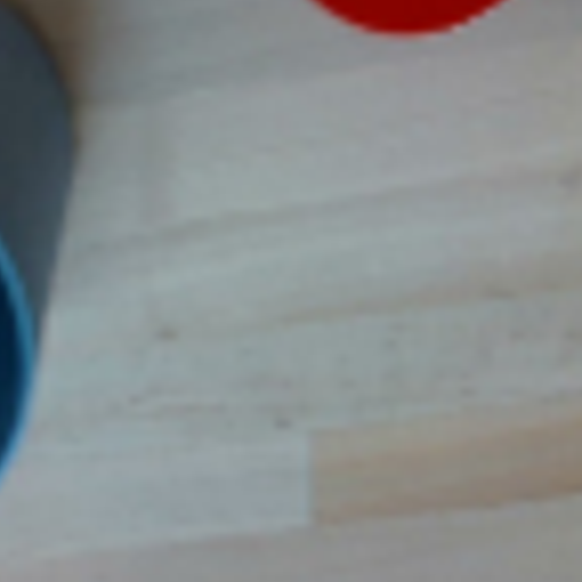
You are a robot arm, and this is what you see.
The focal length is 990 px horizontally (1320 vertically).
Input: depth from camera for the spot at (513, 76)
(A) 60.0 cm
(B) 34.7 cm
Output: B
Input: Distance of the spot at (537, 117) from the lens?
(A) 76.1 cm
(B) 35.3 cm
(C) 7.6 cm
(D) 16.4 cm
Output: B
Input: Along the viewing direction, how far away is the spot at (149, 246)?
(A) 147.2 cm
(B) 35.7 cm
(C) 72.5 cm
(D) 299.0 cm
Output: B
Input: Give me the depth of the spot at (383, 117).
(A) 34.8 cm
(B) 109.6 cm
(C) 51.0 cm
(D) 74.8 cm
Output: A
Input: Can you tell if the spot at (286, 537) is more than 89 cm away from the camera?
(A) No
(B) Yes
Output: A
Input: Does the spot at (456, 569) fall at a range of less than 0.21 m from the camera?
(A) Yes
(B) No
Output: B
